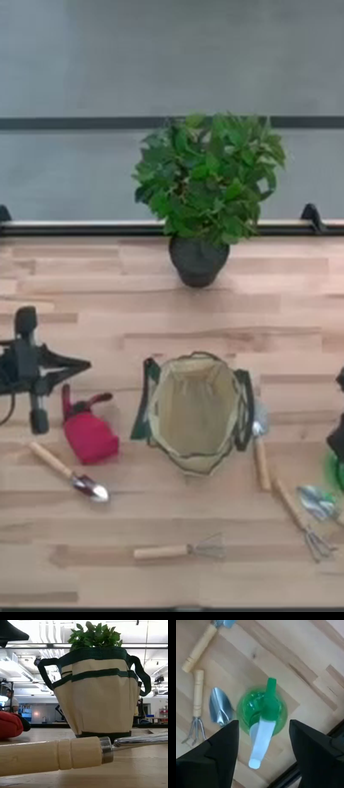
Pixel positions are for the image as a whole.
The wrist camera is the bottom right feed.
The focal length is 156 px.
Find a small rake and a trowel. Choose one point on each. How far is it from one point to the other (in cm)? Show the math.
Small rake: at (196, 707), depth ~ 29.4 cm
Trowel: at (220, 709), depth ~ 30.2 cm
Difference in the image plane ~ 4.4 cm
Depth difference = 30.2 - 29.4 = 0.8 cm
Total distance = sqrt(difference in the image plane**2 + depth difference**2) = sqrt(4.4**2 + 0.8**2) = 4.5 cm
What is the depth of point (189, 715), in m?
0.317
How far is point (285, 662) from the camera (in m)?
0.276
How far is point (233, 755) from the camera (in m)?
0.087
